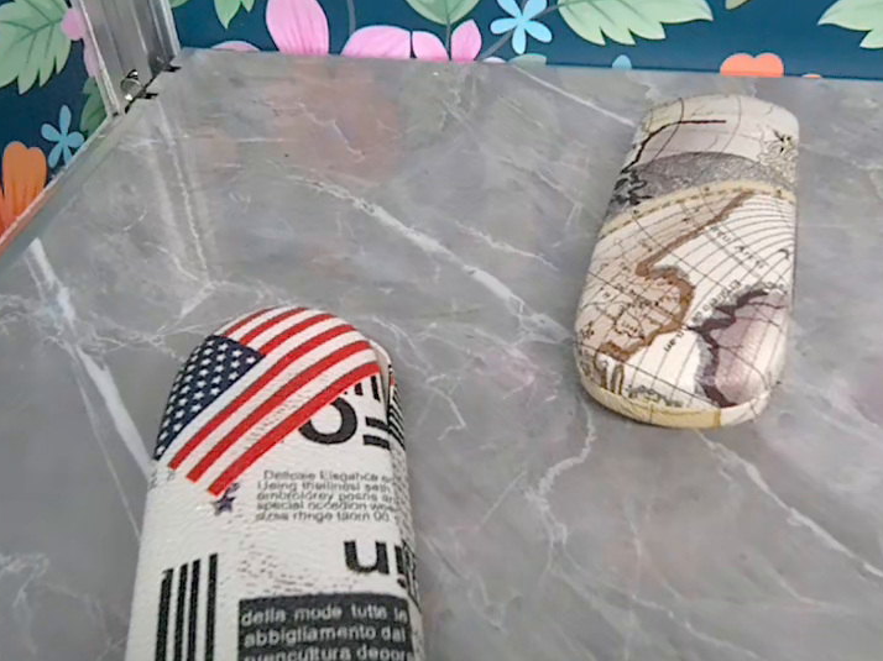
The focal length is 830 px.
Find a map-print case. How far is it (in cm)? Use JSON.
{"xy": [699, 262], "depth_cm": 24.0}
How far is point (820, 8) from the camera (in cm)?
40.7
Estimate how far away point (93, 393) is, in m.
0.28
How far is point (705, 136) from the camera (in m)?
0.29
